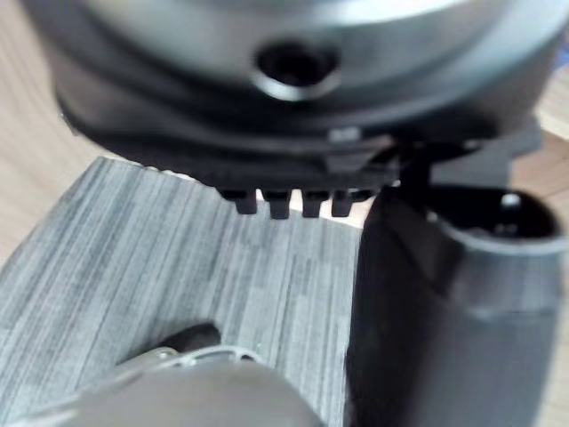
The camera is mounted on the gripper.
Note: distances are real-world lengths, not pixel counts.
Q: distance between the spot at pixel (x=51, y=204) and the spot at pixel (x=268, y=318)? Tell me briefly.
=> Looks like 46.6 cm.
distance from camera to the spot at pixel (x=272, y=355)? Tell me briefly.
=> Estimated at 55.0 cm.
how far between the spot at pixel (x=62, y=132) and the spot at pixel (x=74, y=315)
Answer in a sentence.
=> It comes to 31.8 cm.
